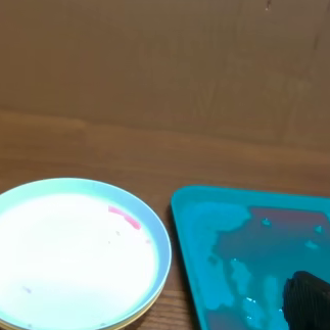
I'd like the distance from the camera to the top plate at x=66, y=246. A rough figure will do.
31cm
From this vantage point, how far off is the point at x=189, y=45? A rough figure will do.
56cm
How far off is the point at x=189, y=45 from the top plate at x=66, y=246? A rough figure will do.
40cm
what is distance of the point at x=131, y=178 to the camera
A rough figure will do.
45cm
